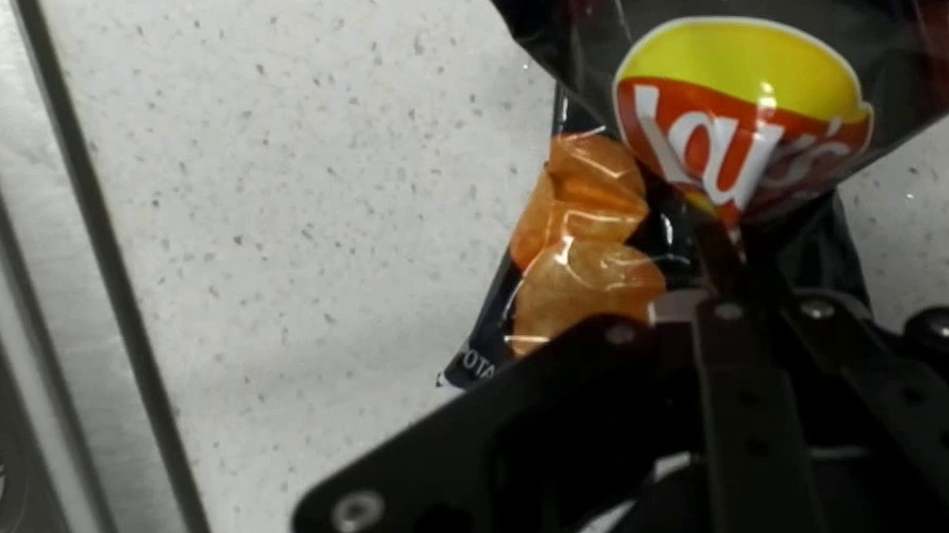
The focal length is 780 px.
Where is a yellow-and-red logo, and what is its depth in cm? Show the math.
Pixel: (743, 110)
Edge pixels: (644, 36), (834, 176)
Span in pixels = √((834 - 644)² + (176 - 36)²) = 236 px
Physical span ≈ 4.6 cm
Distance from the camera = focal length × physical span / span in pixels = 780 × 4.6 / 236 = 15.2 cm
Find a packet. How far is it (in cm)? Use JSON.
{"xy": [753, 54], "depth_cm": 14.3}
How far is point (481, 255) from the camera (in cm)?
24.5
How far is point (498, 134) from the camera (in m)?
0.237
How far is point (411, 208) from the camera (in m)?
0.242
